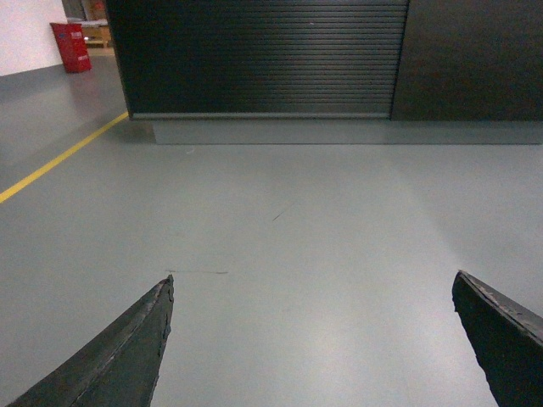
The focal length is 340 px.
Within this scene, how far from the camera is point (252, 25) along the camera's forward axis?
1540 mm

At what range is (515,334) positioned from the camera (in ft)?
0.249

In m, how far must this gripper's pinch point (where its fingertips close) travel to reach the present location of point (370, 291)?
0.861

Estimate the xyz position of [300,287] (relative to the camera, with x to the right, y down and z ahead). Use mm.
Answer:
(63, 210, 917)

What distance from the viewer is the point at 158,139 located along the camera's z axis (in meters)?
1.868

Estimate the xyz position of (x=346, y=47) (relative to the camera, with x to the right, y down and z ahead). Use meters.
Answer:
(0.323, -0.759, 1.577)

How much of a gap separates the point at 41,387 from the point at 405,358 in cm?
80.0

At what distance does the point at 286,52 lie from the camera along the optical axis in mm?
1593

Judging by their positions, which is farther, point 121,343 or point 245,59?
point 245,59

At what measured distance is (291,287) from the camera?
918 millimetres

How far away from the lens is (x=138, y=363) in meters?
0.082

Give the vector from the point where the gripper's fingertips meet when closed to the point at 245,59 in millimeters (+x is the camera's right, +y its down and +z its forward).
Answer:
(-160, -741, 1513)

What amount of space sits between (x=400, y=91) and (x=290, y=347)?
1.385m

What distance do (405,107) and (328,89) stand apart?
39.7cm

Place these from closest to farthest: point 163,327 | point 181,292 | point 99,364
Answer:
point 99,364 < point 163,327 < point 181,292

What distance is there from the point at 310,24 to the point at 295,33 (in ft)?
0.245

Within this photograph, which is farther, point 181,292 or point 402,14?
point 402,14

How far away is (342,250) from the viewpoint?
105.6 centimetres

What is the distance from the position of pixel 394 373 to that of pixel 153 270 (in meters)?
0.681

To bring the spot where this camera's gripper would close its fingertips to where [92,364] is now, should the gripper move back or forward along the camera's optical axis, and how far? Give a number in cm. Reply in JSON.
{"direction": "back", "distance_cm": 3.1}

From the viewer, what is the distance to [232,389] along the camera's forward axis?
67.6 centimetres

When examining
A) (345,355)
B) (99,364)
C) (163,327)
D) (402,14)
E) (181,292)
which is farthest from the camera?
(402,14)

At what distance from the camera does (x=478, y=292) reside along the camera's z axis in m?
0.105

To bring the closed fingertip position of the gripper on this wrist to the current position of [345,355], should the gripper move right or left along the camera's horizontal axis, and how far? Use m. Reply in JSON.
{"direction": "right", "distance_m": 0.141}

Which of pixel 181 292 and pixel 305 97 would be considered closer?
pixel 181 292

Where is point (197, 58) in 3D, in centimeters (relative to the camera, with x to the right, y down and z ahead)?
(-38.2, -72.8, 161.5)

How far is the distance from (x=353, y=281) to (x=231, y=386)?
42.7cm
